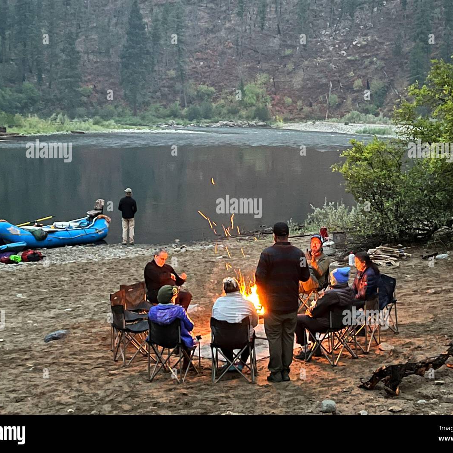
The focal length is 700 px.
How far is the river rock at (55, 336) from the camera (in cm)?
914.1
